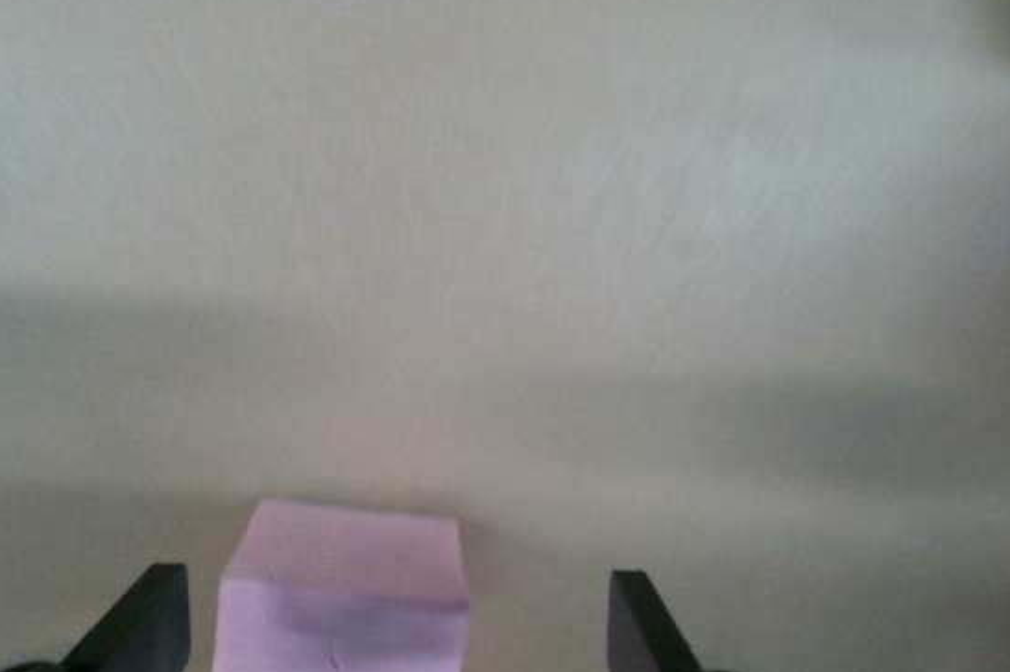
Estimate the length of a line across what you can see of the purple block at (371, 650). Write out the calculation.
Real size ~ 6.0 cm
Edge pixels: (216, 632), (462, 661)
Apparent size = sqrt((462 - 216)**2 + (661 - 632)**2) = 248 px
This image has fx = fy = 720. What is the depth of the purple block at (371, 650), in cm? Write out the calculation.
Depth = focal length * real size / apparent size = 720 * 6.0 / 248 = 17.4 cm
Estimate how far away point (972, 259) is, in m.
0.242
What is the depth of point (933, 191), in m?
0.238
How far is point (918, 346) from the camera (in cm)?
24.3
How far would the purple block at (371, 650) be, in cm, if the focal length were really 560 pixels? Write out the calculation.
Depth = focal length * real size / apparent size = 560 * 6.0 / 248 = 13.5 cm
